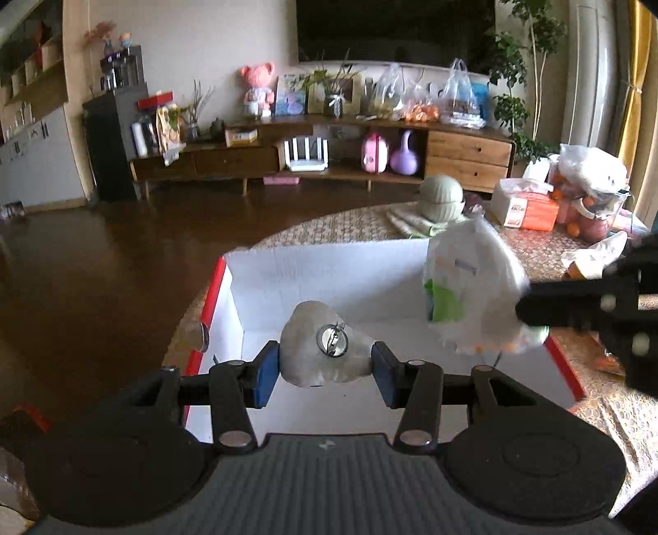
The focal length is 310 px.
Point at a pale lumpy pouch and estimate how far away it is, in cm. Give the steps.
Location: (325, 350)
Opposite edges: (280, 344), (373, 344)
Size in the image = 373 - 280 = 93 px
Real size ~ 4.1 cm
Distance from the camera = focal length * real size / size in the image = 310 * 4.1 / 93 = 13.7 cm
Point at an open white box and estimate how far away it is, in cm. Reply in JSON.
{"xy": [329, 264], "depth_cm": 31.0}
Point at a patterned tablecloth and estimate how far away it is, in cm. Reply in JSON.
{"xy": [354, 226], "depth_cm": 55.0}
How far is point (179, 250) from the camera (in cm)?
148.4
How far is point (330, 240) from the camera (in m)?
0.52
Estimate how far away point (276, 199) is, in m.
1.85
